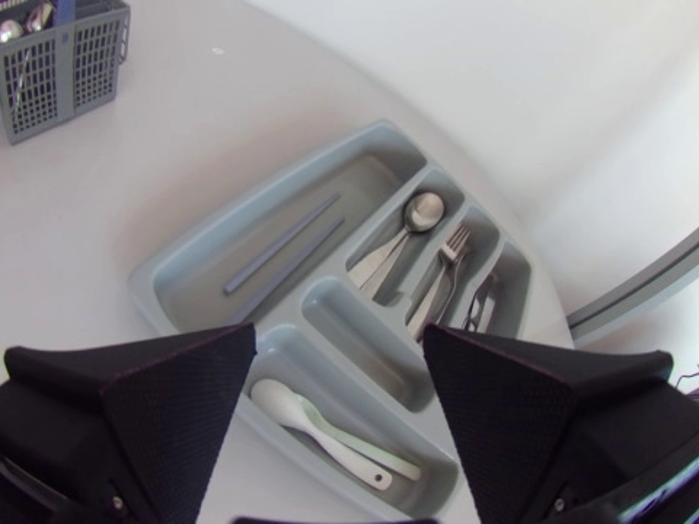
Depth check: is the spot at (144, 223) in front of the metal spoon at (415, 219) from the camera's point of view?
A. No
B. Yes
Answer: B
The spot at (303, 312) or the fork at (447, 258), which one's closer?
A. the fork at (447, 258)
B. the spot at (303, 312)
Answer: B
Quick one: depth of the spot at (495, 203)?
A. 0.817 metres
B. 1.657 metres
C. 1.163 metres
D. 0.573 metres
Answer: D
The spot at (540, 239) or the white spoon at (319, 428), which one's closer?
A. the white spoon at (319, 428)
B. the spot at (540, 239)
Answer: A
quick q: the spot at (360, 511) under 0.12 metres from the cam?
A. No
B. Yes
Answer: A
